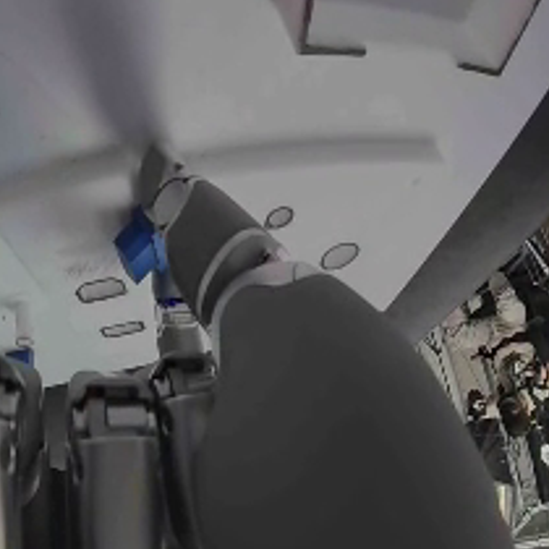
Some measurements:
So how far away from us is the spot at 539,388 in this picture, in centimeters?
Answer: 194.6 centimeters.
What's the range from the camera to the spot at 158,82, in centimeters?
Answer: 9.5 centimeters.
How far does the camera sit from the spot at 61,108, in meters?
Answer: 0.088 meters.
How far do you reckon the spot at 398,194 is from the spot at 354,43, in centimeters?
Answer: 8.8 centimeters.
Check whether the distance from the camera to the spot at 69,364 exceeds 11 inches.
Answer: No.
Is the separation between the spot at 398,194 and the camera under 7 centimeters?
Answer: No.
